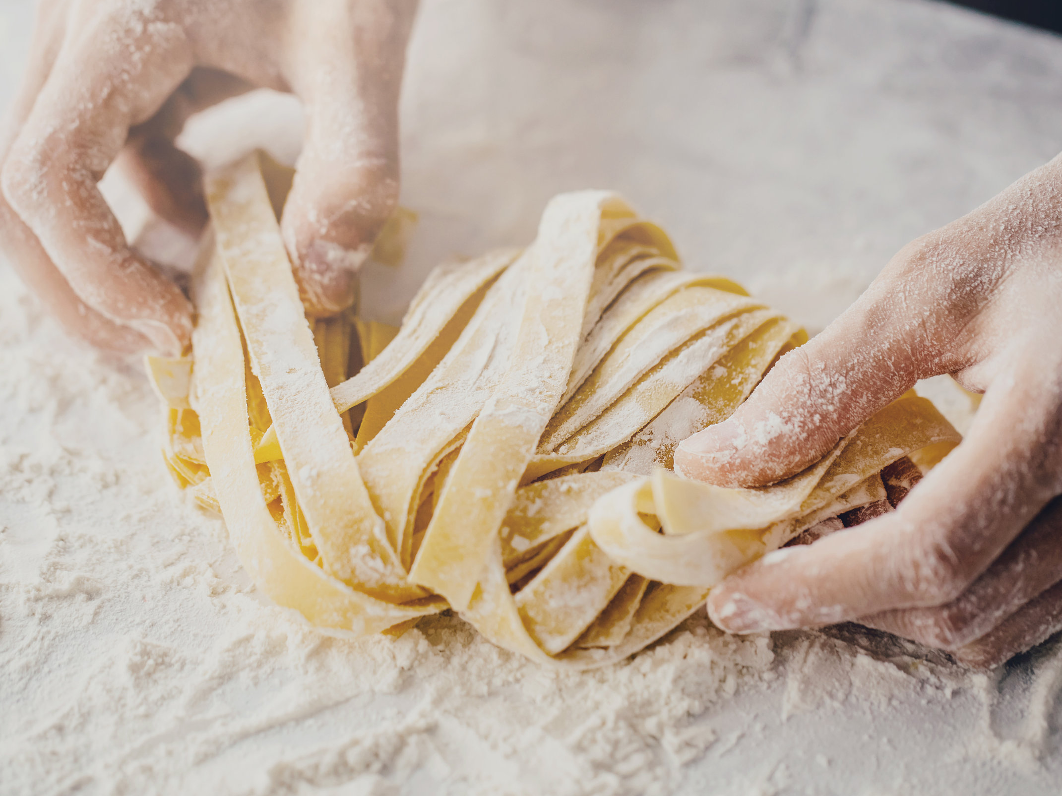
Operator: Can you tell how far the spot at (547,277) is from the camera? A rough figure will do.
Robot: 21 centimetres
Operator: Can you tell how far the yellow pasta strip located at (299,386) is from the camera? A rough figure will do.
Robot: 19 centimetres
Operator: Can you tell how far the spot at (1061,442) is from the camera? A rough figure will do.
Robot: 15 centimetres
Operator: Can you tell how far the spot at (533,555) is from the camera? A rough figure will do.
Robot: 18 centimetres
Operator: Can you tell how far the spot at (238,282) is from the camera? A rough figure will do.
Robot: 22 centimetres
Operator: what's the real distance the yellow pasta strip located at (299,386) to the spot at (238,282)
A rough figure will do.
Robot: 4 centimetres
